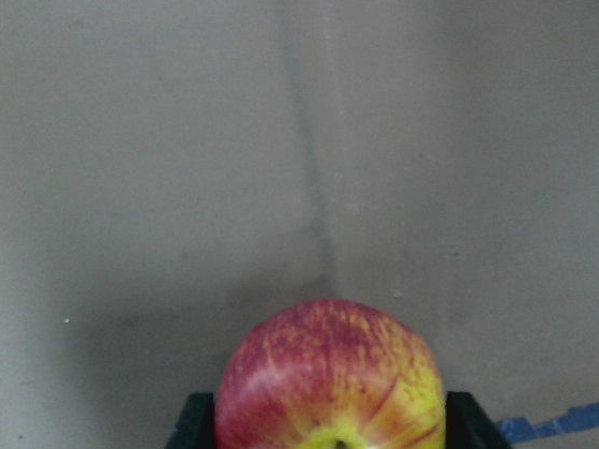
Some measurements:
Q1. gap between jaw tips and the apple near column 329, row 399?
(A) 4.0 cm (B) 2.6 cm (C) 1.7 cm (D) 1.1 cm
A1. A

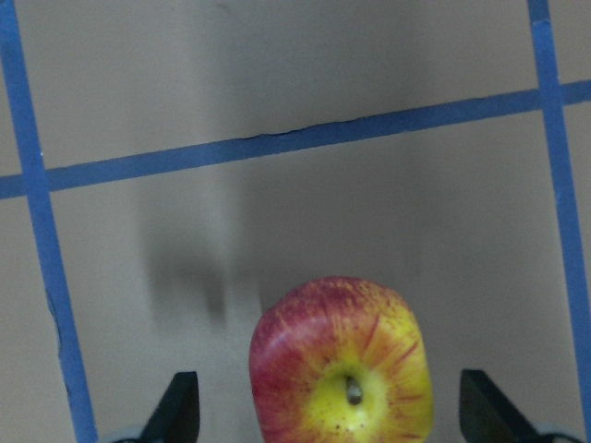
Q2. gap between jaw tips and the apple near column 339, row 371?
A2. 1.8 cm

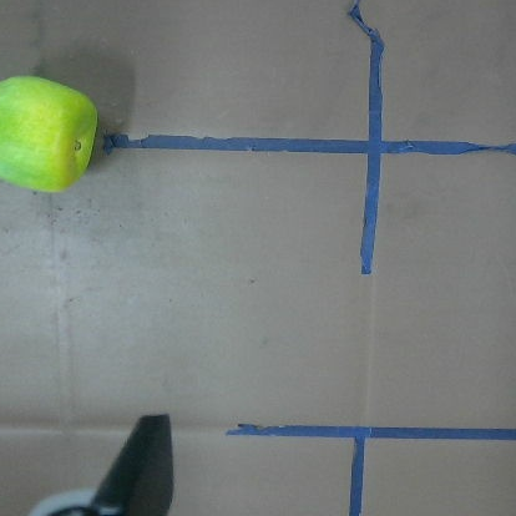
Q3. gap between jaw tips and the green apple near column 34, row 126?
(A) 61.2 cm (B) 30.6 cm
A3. B

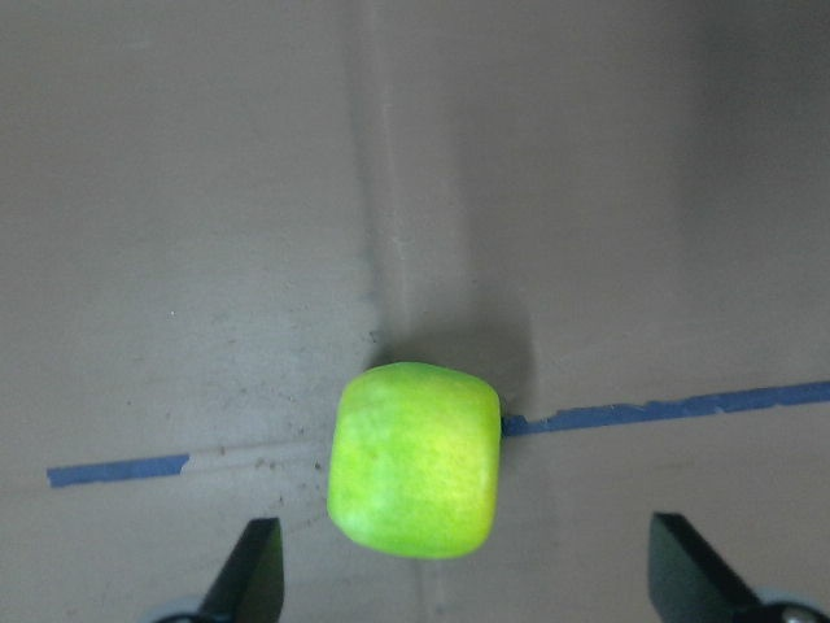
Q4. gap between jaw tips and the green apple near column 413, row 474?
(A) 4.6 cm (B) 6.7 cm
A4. B

